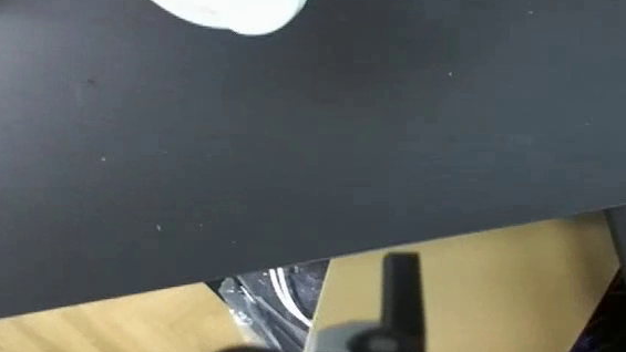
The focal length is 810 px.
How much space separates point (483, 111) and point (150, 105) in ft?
0.778

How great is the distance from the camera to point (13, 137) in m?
0.639

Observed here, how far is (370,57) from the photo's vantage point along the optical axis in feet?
1.781

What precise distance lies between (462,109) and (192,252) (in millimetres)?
245

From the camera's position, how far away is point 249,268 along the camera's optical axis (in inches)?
25.22

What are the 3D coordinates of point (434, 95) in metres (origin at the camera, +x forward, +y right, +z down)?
(0.543, 0.082, -0.054)

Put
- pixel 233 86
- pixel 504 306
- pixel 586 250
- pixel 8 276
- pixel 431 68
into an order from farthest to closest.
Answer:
pixel 504 306
pixel 586 250
pixel 8 276
pixel 233 86
pixel 431 68

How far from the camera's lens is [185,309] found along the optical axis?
1675mm

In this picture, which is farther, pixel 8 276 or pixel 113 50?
pixel 8 276

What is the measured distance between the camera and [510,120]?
53.8 centimetres

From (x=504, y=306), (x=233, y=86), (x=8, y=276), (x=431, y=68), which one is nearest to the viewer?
(x=431, y=68)

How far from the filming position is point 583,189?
54.7 cm

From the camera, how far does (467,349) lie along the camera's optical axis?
0.930m

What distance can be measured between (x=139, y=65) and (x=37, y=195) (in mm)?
149

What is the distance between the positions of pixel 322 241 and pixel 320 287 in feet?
0.986

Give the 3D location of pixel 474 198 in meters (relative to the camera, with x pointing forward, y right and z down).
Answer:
(0.569, 0.115, 0.016)

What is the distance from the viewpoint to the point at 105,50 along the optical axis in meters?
0.588

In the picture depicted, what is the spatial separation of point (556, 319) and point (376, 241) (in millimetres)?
375

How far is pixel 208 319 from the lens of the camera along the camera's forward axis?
167.3cm

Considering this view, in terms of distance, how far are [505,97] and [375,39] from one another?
0.095m

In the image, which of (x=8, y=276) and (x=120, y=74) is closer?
(x=120, y=74)

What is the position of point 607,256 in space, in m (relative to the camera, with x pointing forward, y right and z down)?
(0.826, 0.310, 0.084)
